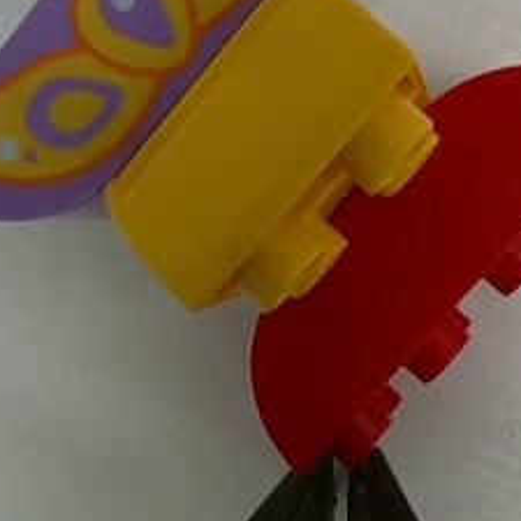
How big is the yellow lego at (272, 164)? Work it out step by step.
Physical span ≈ 3.6 cm
Edge pixels: (169, 286), (386, 30)
Apparent span = sqrt((386 - 169)^2 + (286 - 30)^2) = 336 px
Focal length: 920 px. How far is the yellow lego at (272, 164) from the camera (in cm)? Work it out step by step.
Depth = focal length * physical span / apparent span = 920 * 3.6 / 336 = 9.9 cm
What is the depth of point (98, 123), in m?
0.101
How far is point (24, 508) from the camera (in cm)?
16.0
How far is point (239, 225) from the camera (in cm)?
10.1
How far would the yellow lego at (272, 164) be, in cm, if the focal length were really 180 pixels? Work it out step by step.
Depth = focal length * physical span / apparent span = 180 * 3.6 / 336 = 1.9 cm
